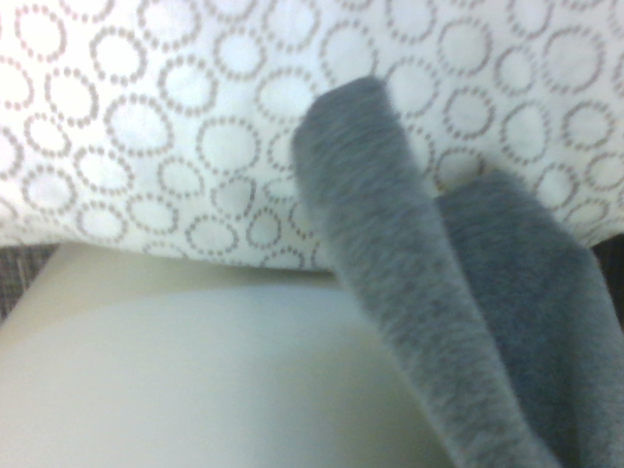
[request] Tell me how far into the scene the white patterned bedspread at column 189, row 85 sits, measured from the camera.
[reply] 8.8 inches
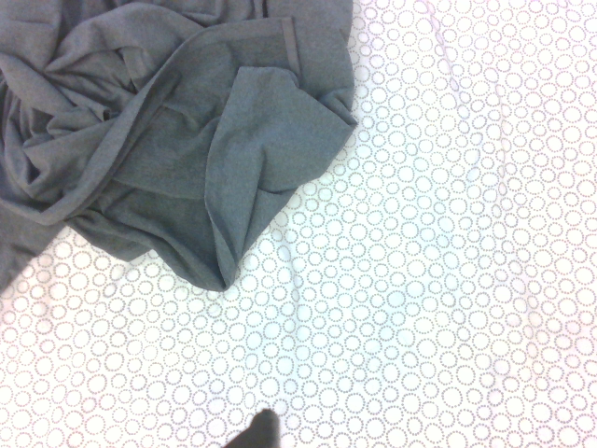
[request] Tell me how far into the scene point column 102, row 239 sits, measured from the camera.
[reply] 18.7 inches
